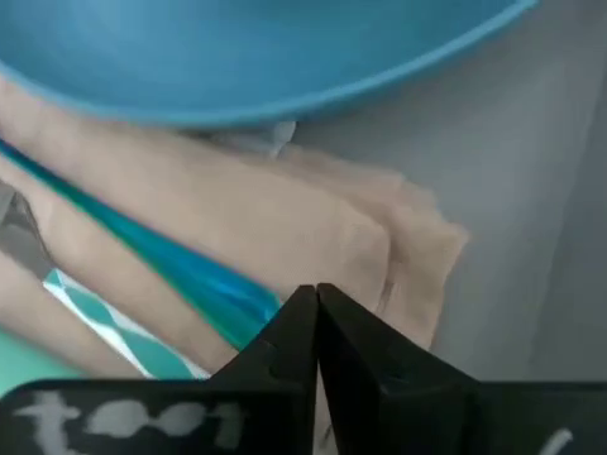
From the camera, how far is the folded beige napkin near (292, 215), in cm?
12.4 cm

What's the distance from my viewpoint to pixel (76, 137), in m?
0.144 m

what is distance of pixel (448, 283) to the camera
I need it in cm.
11.8 cm

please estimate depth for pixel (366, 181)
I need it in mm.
127 mm

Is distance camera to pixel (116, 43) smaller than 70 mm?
No

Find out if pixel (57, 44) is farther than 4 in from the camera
Yes

